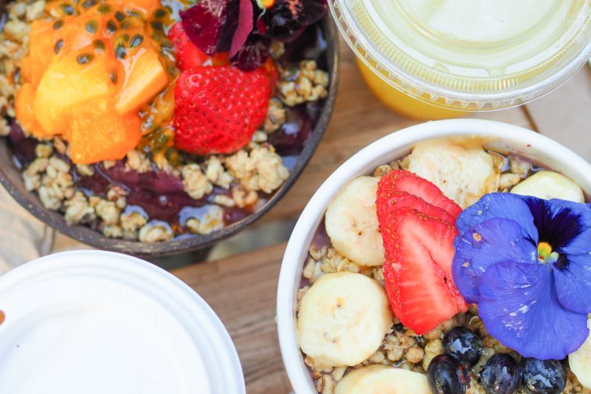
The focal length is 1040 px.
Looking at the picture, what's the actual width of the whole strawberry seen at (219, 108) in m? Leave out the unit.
0.032
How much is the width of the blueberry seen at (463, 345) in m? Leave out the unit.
0.013
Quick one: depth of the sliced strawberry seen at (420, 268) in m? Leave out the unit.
0.311
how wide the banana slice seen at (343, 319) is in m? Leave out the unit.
0.031
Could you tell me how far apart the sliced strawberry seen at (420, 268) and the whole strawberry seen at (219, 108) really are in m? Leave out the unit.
0.100
